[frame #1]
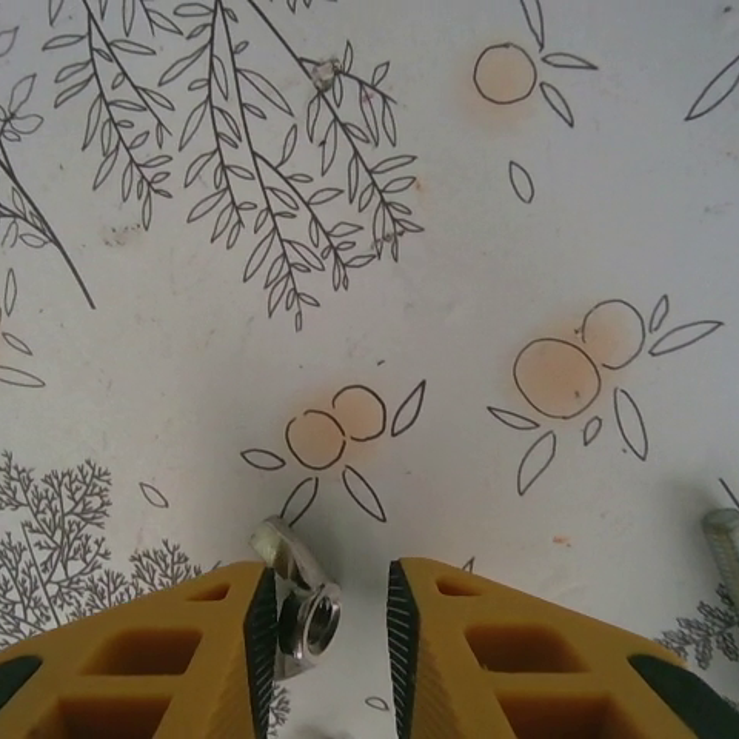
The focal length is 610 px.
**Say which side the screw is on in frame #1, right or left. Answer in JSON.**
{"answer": "right"}

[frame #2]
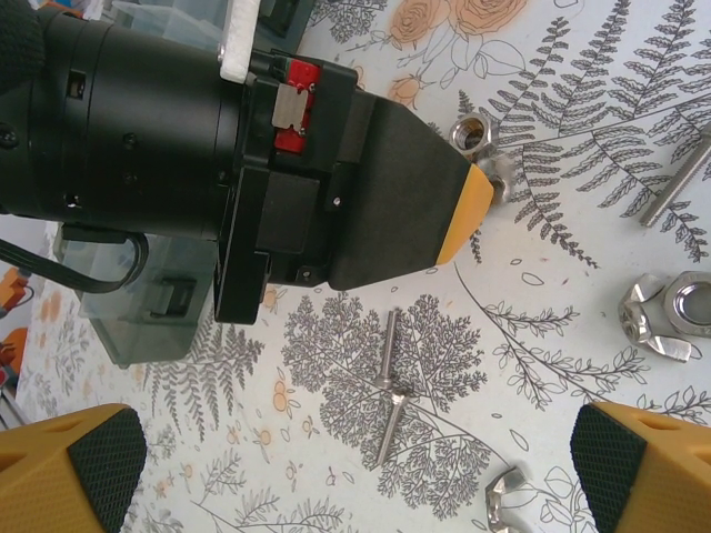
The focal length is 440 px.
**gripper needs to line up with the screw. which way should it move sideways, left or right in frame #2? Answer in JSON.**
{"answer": "right"}

